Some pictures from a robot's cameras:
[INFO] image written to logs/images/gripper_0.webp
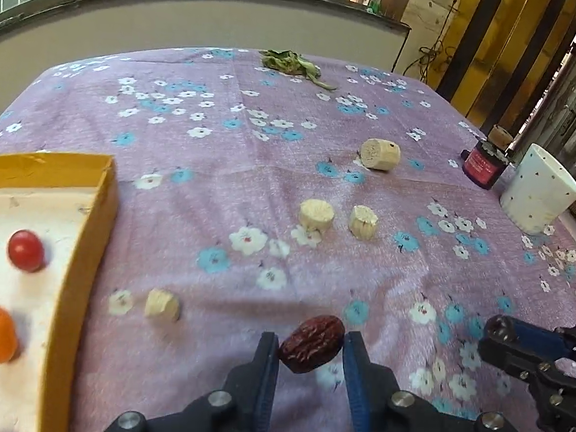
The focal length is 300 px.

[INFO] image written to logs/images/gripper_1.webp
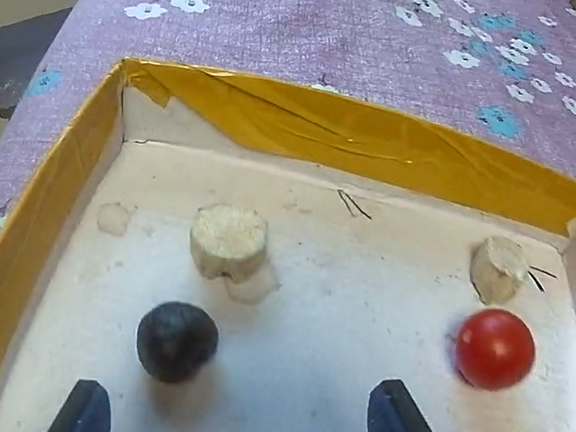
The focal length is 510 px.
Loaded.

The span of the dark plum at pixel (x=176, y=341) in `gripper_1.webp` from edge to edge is 1.0 inches.
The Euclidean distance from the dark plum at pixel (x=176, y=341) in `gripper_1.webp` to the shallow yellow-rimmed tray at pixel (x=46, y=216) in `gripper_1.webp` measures 2.4 inches.
